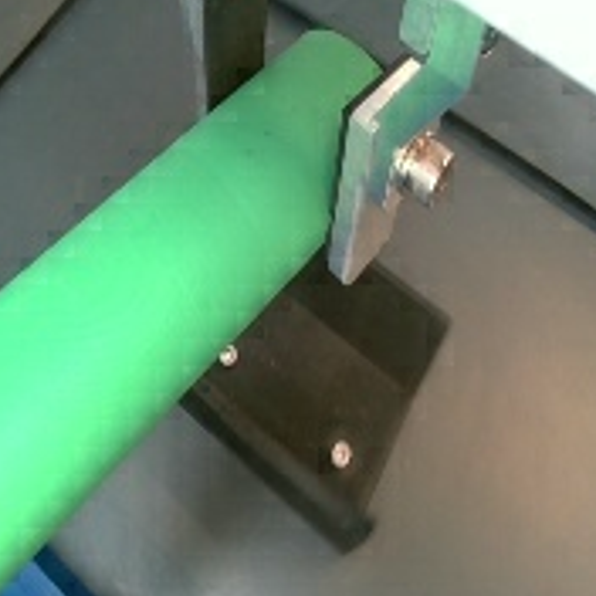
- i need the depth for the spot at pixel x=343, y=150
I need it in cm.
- 12.7 centimetres.
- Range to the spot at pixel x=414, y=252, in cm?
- 34.5 centimetres.
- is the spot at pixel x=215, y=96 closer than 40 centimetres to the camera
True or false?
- True.
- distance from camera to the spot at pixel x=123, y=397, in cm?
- 11.9 centimetres.
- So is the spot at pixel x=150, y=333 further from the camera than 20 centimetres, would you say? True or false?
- False.
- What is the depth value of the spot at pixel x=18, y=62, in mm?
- 372 millimetres.
